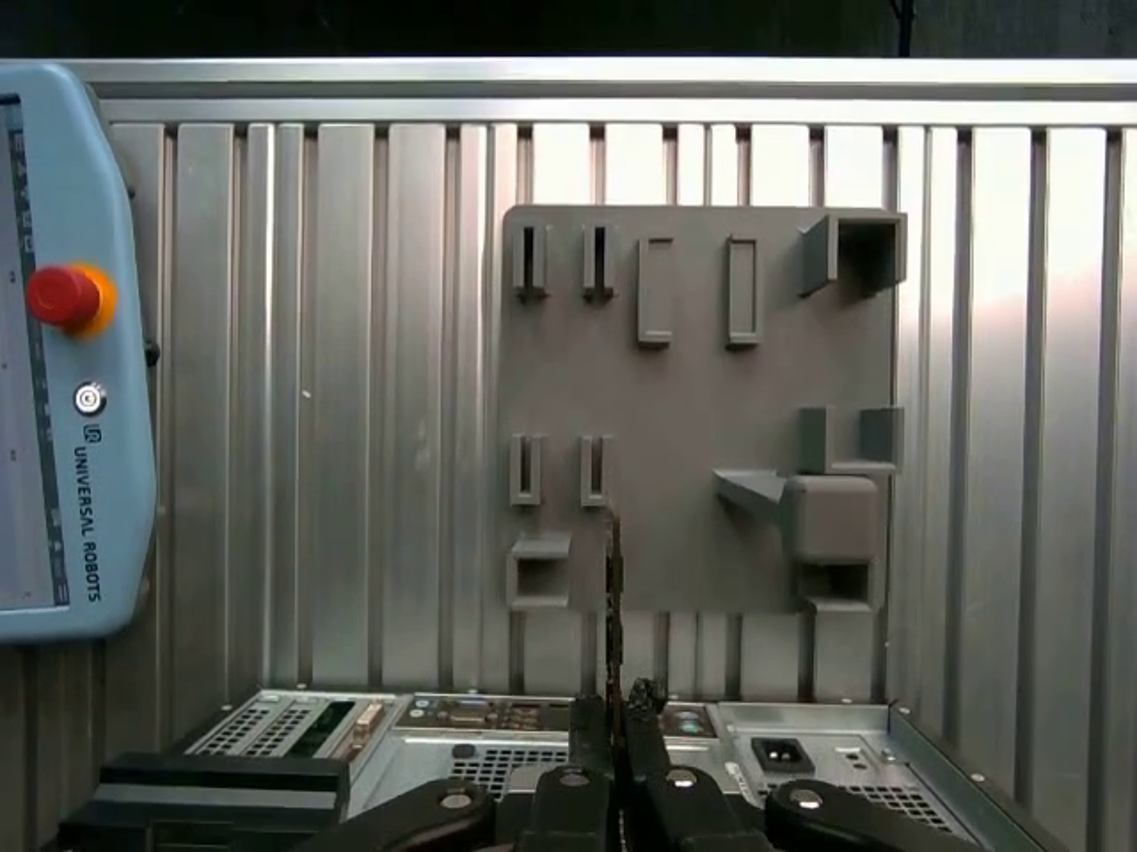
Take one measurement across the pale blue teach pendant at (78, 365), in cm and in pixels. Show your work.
Actual size ≈ 28.1 cm
Edges: (78, 78), (78, 638)
Size in the image = 638 - 78 = 560 px
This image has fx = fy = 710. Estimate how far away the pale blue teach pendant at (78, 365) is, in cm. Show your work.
Depth = focal length × actual size / size in the image = 710 × 28.1 / 560 = 35.6 cm
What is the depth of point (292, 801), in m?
0.25
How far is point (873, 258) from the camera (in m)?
0.36
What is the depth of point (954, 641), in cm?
38.0
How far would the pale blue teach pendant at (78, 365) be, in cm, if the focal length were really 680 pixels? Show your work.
Depth = focal length × actual size / size in the image = 680 × 28.1 / 560 = 34.1 cm
